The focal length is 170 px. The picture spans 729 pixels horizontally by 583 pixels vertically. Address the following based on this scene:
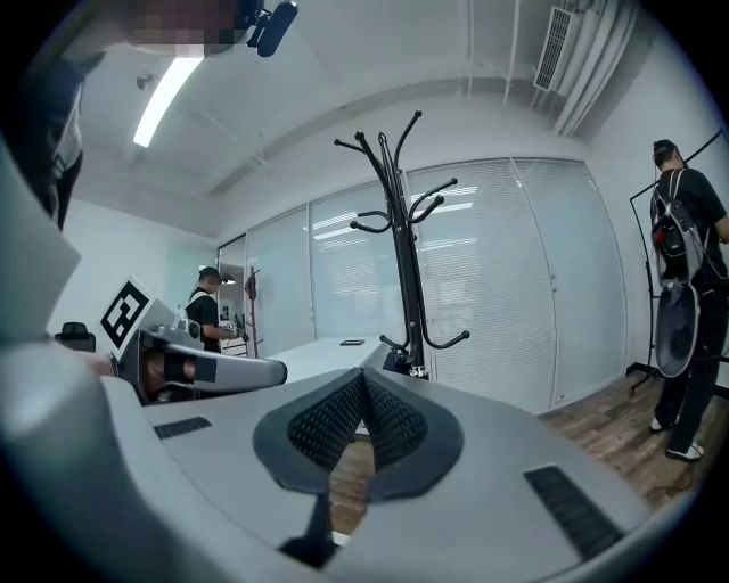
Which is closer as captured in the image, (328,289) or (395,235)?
(395,235)

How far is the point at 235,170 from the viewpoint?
6.202 feet

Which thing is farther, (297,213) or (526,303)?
(297,213)

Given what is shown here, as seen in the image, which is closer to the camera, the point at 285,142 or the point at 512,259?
the point at 512,259

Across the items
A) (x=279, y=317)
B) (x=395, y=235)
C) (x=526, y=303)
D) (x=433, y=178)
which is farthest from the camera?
(x=279, y=317)

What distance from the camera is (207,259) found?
7.163 ft

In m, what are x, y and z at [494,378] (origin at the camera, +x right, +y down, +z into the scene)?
(1.006, 0.702, 1.068)

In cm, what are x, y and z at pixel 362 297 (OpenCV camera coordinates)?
(-2.5, 7.6, 144.6)

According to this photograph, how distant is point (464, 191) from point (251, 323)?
253.6cm

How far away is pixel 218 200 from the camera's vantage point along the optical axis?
2285 mm

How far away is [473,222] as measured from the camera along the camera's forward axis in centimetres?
119.4

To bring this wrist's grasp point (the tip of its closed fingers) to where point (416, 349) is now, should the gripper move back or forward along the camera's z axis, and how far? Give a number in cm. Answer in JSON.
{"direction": "forward", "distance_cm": 26.4}

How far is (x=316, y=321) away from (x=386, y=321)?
668mm

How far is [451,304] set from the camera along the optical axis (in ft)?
4.019

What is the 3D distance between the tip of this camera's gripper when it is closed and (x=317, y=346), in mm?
1152

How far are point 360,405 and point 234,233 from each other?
2942mm

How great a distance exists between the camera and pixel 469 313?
46.31 inches

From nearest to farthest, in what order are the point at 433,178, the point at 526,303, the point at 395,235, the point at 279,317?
1. the point at 395,235
2. the point at 526,303
3. the point at 433,178
4. the point at 279,317

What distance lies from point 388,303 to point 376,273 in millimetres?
266

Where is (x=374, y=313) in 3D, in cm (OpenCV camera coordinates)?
(6.9, 20.6, 140.6)

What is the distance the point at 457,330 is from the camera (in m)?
1.199

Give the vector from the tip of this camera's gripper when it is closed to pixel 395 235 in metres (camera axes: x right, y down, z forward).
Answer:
(0.080, -0.184, 0.299)

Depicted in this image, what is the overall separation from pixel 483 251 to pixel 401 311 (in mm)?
801

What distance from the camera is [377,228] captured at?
4.721 ft

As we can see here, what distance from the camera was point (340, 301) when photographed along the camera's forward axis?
4.948ft

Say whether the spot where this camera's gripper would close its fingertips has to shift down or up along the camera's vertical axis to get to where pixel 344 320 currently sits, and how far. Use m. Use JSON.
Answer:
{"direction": "down", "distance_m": 0.225}

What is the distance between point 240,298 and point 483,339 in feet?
9.365
